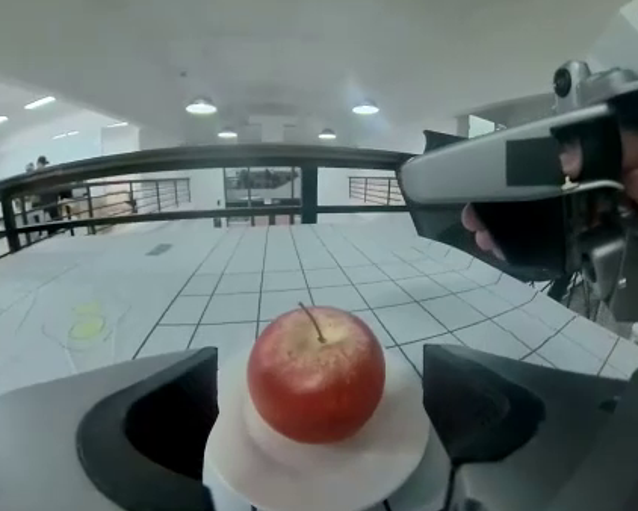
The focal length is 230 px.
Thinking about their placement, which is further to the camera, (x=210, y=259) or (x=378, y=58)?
(x=378, y=58)

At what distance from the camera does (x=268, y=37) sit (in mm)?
2726

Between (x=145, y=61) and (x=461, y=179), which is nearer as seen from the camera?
(x=461, y=179)

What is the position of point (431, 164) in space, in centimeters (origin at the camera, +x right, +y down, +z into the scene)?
(5.3, -4.3, 9.5)

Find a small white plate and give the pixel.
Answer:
(322,489)

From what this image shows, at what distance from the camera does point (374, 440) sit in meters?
0.115

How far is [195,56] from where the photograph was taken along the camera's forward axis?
2886 mm

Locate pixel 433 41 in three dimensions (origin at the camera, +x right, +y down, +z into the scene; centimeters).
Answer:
(182.4, -342.4, 250.4)

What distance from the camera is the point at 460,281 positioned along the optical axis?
33.6 centimetres

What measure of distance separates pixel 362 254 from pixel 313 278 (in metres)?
0.149

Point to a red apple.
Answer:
[316,372]

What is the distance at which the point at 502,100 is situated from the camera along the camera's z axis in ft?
7.373

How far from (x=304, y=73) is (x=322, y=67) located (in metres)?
0.406

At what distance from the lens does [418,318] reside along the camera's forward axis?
0.828 feet

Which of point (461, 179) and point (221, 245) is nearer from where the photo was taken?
point (461, 179)

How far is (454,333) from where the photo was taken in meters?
0.220

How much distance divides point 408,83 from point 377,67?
0.716 meters

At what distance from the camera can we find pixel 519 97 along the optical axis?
6.558ft

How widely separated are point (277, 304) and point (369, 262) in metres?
0.209
